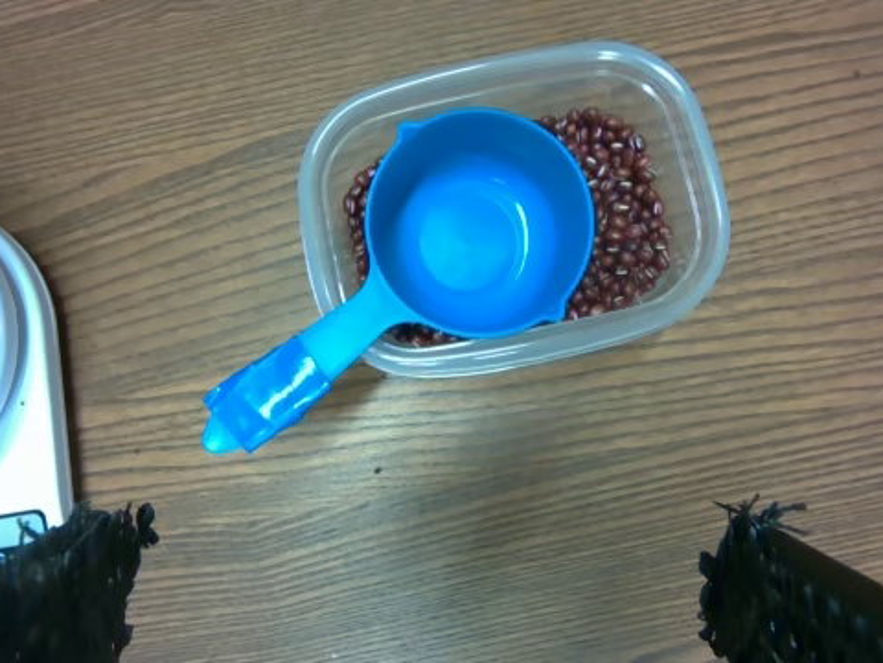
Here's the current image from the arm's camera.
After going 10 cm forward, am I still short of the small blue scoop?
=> Yes
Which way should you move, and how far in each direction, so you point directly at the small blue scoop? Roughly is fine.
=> I'd say 2 cm to the right and 1 cm up.
